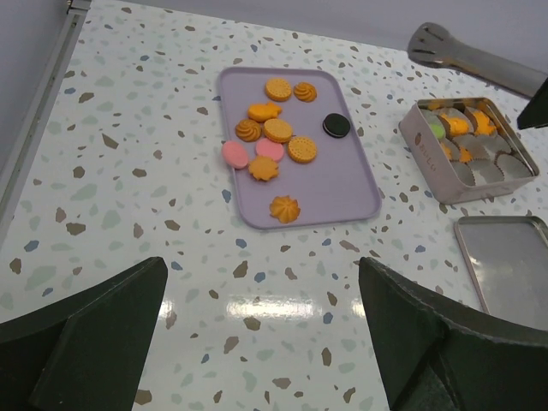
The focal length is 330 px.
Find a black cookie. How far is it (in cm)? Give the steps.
Location: (336, 123)
Opposite edges: (325, 120), (348, 132)
Apparent size = √((348 − 325)² + (132 − 120)²) = 26 px
Physical size ≈ 4.5 cm
Distance = focal length × physical size ÷ apparent size = 330 × 4.5 ÷ 26 = 57.1 cm
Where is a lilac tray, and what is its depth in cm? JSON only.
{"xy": [334, 187], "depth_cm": 51.5}
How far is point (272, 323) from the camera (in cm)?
40.3
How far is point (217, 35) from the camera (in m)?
0.623
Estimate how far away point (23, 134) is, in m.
0.461
